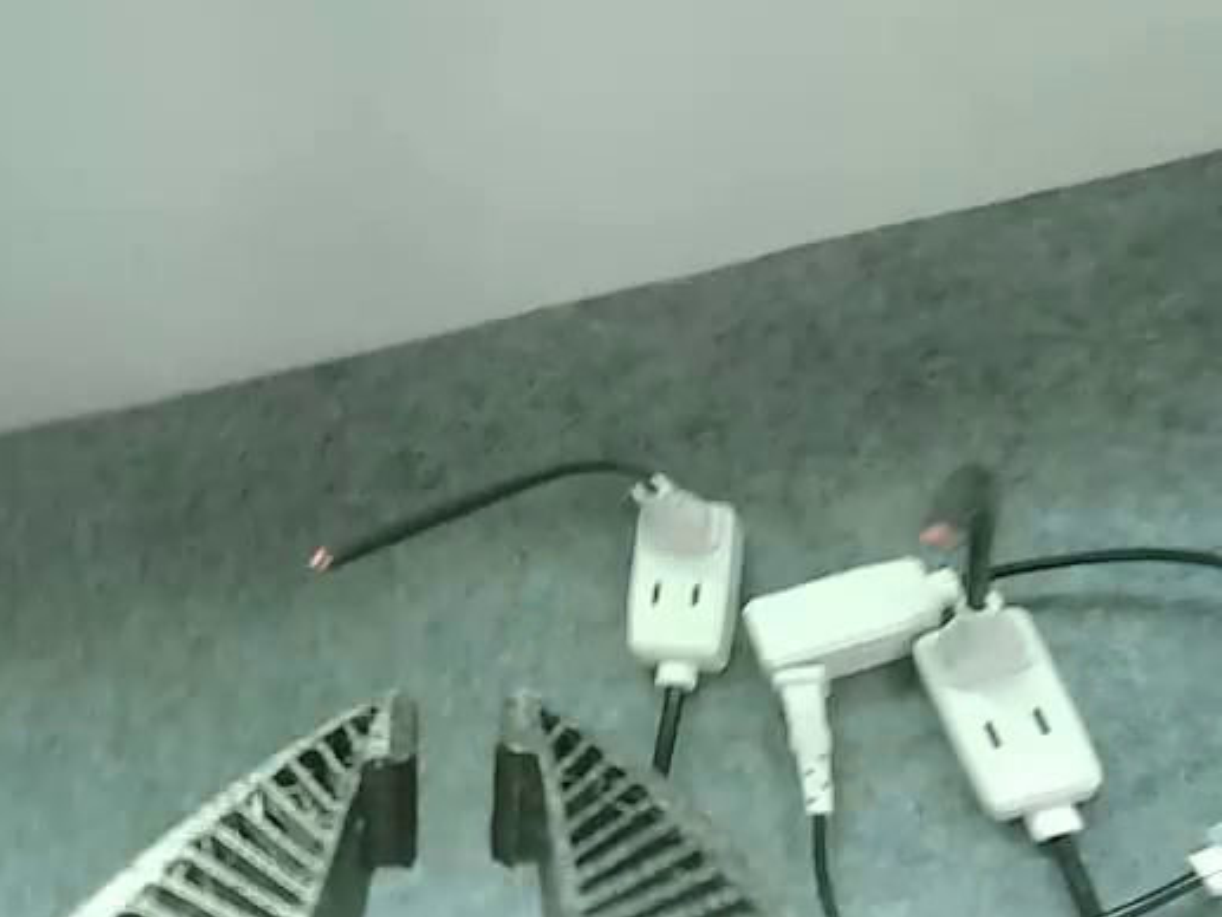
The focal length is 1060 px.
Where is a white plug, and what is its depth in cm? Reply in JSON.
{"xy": [842, 618], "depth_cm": 28.5}
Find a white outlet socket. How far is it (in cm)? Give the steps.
Pixel: (681, 584)
Endpoints: (679, 691), (689, 493)
Apparent span = sqrt((689 - 679)**2 + (691 - 493)**2) = 198 px
Actual span ~ 5.8 cm
Distance from the camera = focal length * actual span / apparent span = 1060 * 5.8 / 198 = 31.1 cm
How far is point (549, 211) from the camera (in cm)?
36.0
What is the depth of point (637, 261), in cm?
38.0
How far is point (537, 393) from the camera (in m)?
0.39
